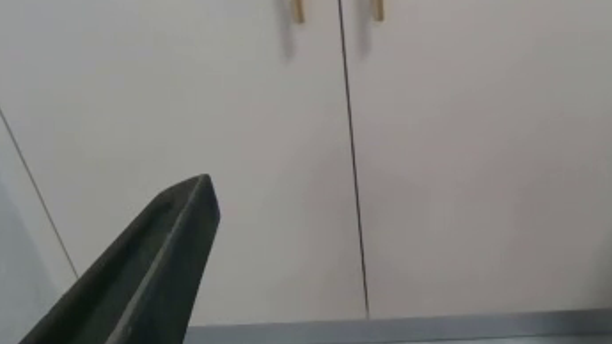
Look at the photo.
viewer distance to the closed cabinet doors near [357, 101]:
67.0 cm
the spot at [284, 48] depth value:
64.7 cm
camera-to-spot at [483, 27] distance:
60.8 cm
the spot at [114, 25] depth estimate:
65.6 cm
